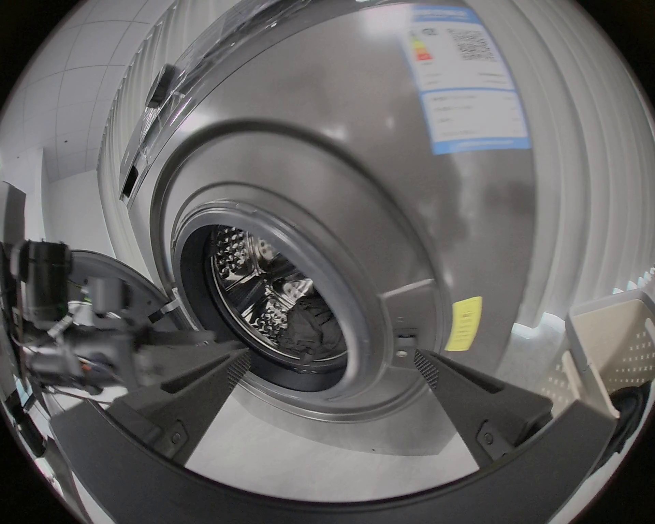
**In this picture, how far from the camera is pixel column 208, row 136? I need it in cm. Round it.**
12 cm

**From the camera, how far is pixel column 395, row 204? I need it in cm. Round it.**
10 cm

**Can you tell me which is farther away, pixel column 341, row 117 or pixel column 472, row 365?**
pixel column 472, row 365

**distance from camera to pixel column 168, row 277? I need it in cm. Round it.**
27 cm

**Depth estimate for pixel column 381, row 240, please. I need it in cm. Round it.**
12 cm

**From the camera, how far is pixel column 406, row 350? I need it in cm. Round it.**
15 cm

